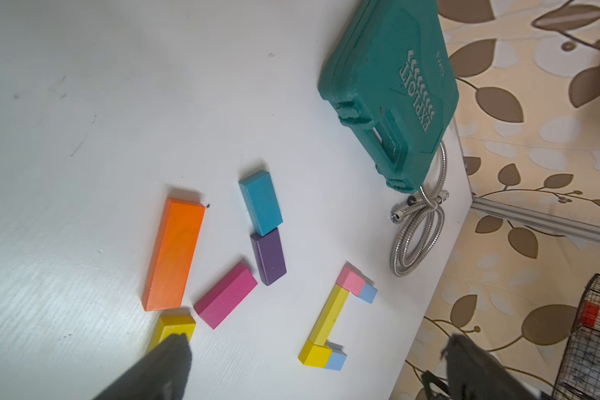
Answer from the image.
Q: Is the yellow block at [335, 302] right of the gripper or left of it? Reply in plain English.
A: Right for the yellow block at [335, 302].
Q: Would you need to slide right to line up with the small light blue block at [367, 295]? Write 1 for yes and 0 for no.
A: 1
Q: The pink block at [225, 295] right of the gripper? Write 1 for yes and 0 for no.
A: 0
